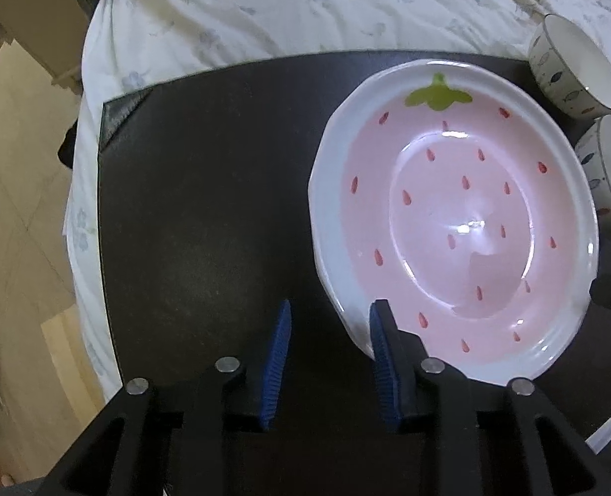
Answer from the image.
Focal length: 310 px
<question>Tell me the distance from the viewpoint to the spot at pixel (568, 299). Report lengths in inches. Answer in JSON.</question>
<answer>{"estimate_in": 5.5}</answer>
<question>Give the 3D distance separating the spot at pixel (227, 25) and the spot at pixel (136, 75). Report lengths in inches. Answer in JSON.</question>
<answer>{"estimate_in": 3.4}</answer>
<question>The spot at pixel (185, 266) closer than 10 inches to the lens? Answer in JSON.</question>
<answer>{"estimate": true}</answer>
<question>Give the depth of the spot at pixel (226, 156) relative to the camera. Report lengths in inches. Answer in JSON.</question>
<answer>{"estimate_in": 7.3}</answer>
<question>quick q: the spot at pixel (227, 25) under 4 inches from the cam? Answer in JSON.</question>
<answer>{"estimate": false}</answer>
